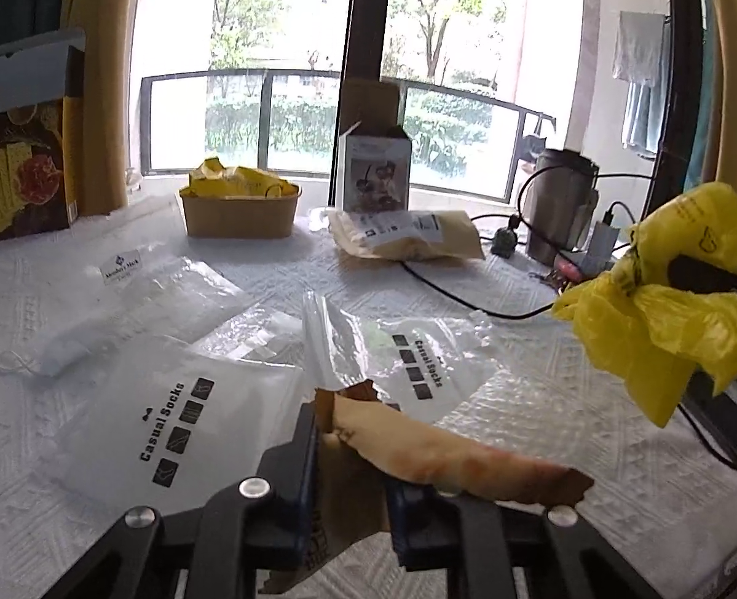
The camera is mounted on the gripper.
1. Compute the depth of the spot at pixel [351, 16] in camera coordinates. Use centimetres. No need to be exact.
It's roughly 57 cm from the lens.
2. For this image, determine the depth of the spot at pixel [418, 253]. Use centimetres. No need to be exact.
The camera is 44 cm from the spot at pixel [418, 253].
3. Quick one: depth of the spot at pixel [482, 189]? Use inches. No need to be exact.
It's about 91 in away.
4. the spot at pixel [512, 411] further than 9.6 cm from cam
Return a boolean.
true
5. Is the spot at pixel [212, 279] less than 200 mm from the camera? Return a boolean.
false
